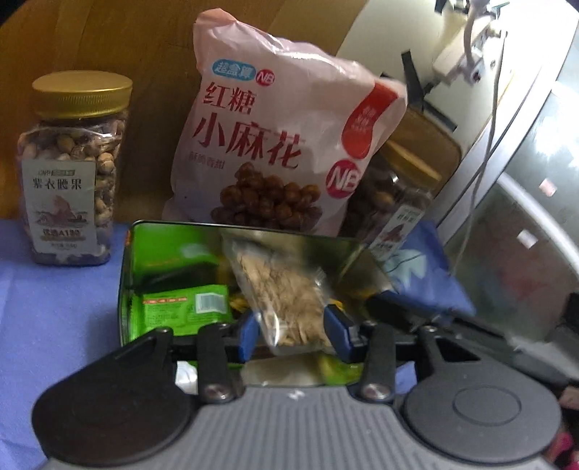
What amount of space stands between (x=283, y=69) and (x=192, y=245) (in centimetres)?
15.6

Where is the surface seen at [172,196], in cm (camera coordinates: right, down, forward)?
(-13.5, -5.5, 26.5)

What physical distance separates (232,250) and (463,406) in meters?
0.169

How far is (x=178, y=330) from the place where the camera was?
0.164m

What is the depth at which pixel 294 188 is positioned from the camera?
249 millimetres

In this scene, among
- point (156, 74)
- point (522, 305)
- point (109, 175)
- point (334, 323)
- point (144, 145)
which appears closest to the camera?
point (334, 323)

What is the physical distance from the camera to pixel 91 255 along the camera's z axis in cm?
18.2

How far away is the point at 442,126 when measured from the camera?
0.389m

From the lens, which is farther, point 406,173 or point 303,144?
point 406,173

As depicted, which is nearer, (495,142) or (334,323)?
(334,323)

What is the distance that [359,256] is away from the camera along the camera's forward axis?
25.5cm

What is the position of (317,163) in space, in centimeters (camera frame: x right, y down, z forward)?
(1.9, -7.8, 24.3)

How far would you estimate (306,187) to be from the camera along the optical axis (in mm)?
253

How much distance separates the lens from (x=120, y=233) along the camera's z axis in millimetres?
234

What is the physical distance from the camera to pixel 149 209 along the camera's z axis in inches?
10.34

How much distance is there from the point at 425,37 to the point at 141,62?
34.9 centimetres

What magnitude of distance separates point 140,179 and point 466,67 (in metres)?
0.420

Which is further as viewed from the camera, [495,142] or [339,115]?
[495,142]

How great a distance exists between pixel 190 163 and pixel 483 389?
0.823ft

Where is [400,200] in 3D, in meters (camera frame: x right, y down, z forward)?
(0.126, -0.058, 0.307)

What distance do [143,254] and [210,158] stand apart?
0.104 m

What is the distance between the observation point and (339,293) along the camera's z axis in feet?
0.875

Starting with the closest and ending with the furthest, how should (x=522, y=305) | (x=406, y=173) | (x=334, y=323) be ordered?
(x=334, y=323) < (x=406, y=173) < (x=522, y=305)
